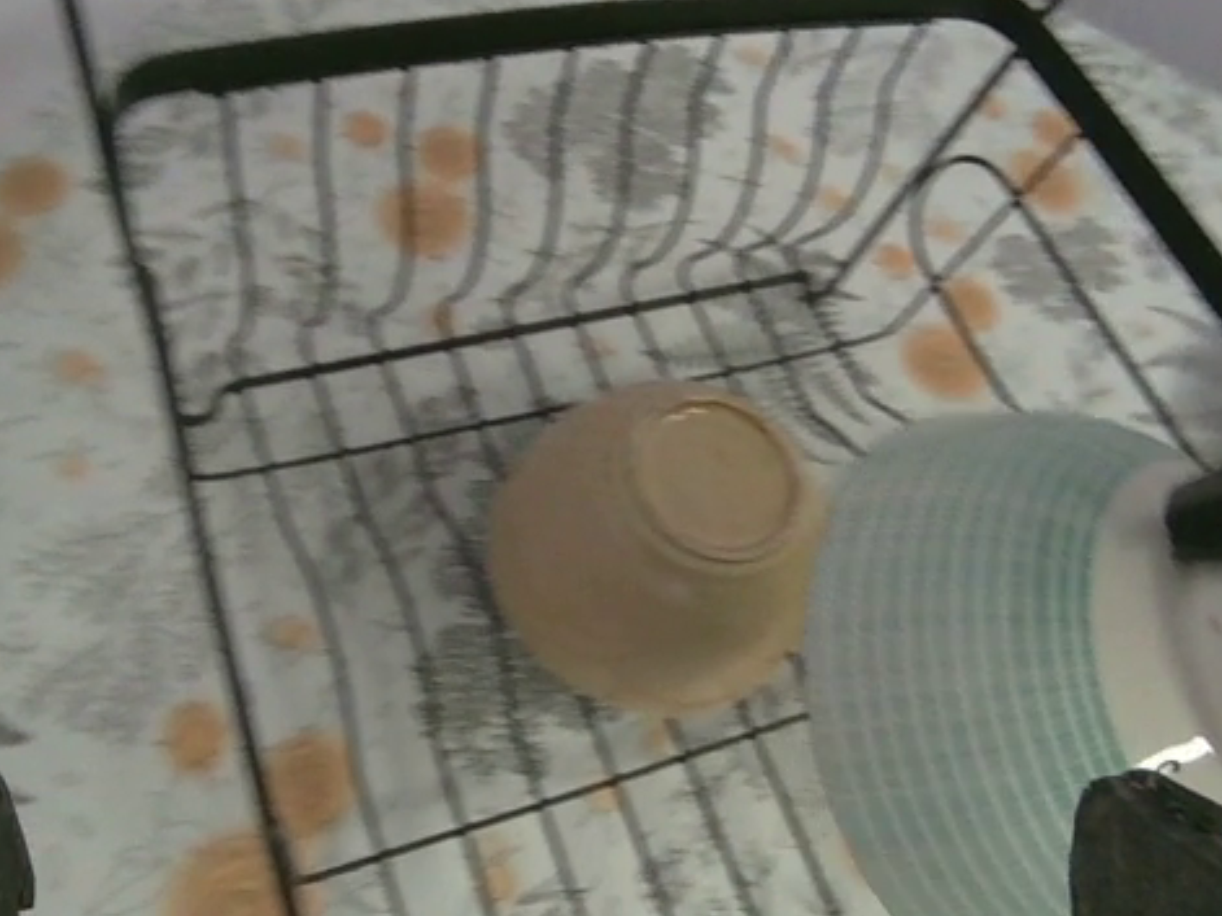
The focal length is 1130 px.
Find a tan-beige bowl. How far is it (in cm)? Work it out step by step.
Pixel: (660, 543)
Opposite edges: (620, 708), (683, 382)
Size in pixels = √((683 - 620)² + (708 - 382)²) = 332 px
Physical size ≈ 10.7 cm
Depth = focal length × physical size / size in pixels = 1130 × 10.7 / 332 = 36.4 cm
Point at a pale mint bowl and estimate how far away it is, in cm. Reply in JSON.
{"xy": [984, 673], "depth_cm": 17.8}
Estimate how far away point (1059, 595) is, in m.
0.176
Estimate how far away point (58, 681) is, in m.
0.361
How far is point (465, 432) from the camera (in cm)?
43.5
